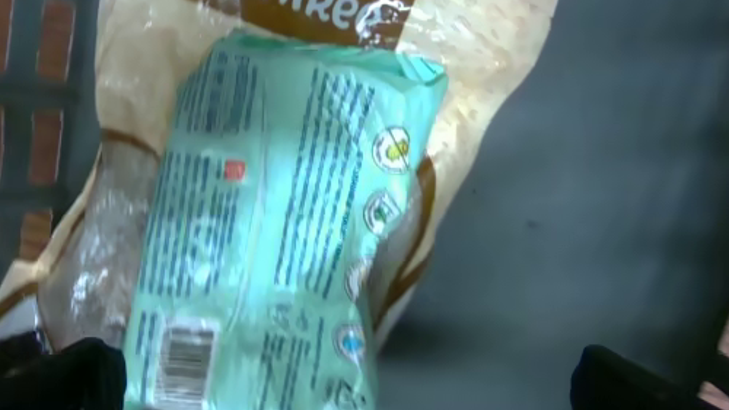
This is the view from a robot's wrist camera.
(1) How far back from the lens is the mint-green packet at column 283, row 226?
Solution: Around 13.1 centimetres.
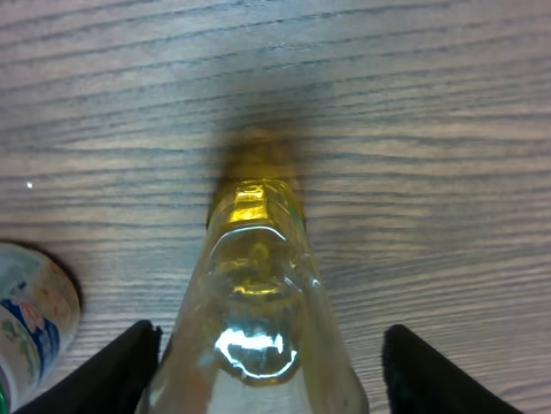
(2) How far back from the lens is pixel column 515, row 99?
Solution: Around 16.8 centimetres.
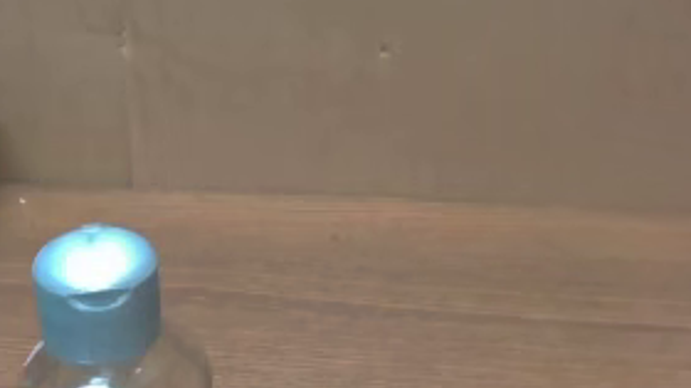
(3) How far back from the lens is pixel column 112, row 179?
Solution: Around 63.8 centimetres.
